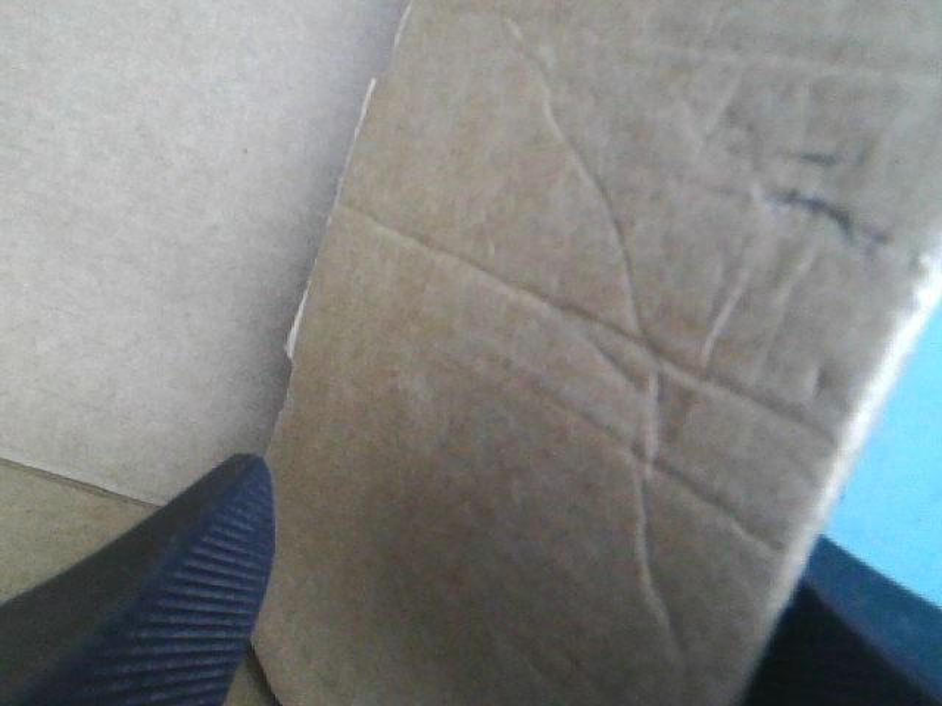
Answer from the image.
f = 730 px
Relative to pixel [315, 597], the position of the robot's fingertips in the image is higher.
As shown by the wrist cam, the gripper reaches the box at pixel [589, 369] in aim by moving up.
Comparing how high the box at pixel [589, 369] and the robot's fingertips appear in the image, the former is higher.
